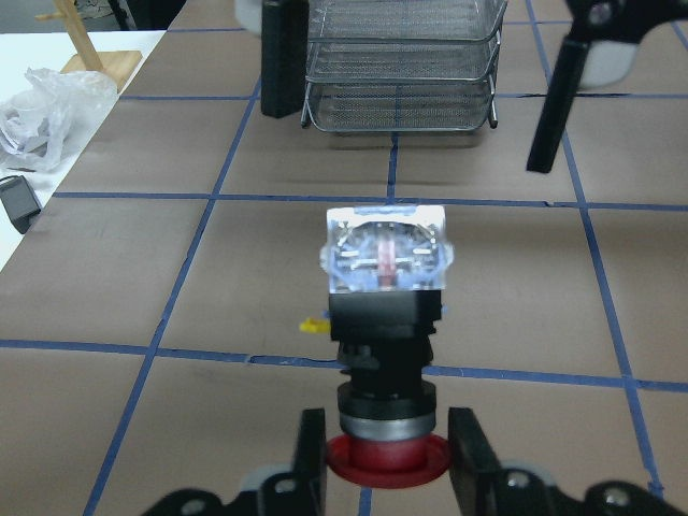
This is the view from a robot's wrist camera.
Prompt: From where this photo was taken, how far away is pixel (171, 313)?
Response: 56 cm or so.

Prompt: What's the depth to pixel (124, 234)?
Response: The camera is 64 cm from pixel (124, 234).

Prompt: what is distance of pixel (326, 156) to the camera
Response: Its depth is about 71 cm.

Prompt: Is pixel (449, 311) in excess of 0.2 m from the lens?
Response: Yes.

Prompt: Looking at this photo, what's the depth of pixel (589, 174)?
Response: About 65 cm.

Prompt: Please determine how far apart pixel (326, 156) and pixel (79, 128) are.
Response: About 45 cm apart.

